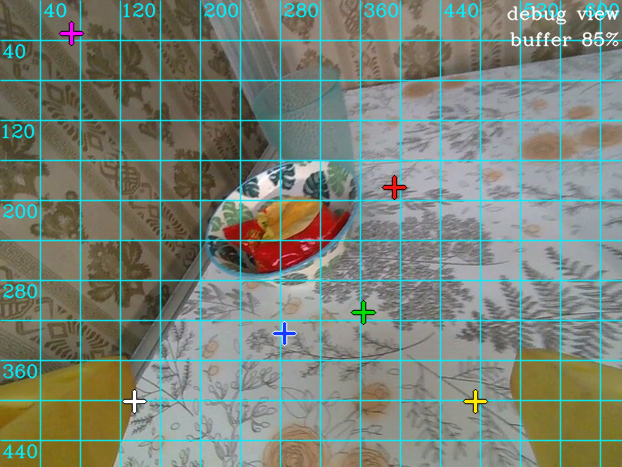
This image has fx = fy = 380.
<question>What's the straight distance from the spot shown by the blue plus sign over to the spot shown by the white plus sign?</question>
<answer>That's roughly 18.0 cm.</answer>
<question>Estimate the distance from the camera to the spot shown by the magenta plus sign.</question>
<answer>Around 31.8 cm.</answer>
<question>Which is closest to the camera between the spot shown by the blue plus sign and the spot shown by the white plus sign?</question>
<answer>Should be the spot shown by the white plus sign.</answer>
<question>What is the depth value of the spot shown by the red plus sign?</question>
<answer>It's roughly 34.3 cm from the lens.</answer>
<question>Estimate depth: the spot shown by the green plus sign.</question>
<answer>About 26.4 cm from the camera.</answer>
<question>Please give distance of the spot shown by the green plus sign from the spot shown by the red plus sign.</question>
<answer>I get 13.0 cm.</answer>
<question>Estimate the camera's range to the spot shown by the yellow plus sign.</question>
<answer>I'd estimate 20.2 cm.</answer>
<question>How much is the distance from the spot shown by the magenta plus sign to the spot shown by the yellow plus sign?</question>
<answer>roughly 40.9 cm</answer>
